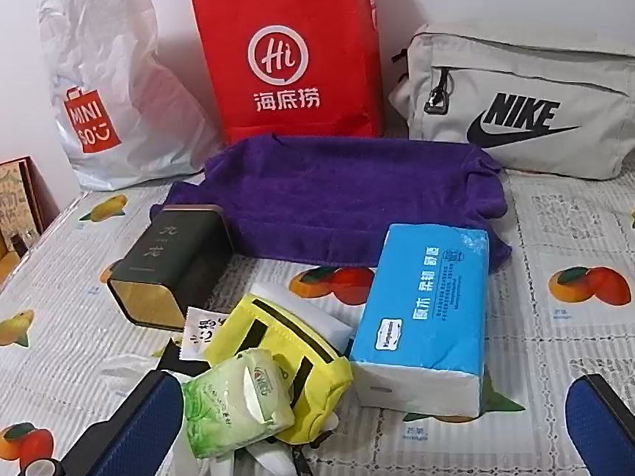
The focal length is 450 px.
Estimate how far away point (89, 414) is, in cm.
31.4
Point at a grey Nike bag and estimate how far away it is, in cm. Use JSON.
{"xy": [550, 99], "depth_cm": 51.2}
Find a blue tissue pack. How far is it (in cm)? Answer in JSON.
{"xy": [416, 354], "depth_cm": 28.5}
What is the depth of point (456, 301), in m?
0.32
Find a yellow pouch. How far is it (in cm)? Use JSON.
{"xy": [318, 374], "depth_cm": 27.3}
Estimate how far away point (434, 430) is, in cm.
29.7
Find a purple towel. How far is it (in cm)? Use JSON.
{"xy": [294, 199], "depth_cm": 54.5}
